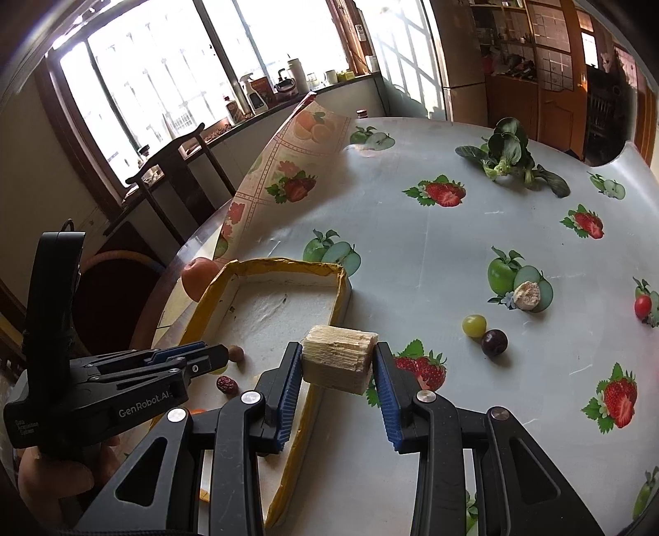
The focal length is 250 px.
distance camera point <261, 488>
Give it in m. 0.184m
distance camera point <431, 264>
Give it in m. 0.293m
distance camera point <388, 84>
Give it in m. 1.296m
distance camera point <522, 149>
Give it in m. 0.285m
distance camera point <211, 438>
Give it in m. 0.064m
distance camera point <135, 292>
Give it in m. 1.064m
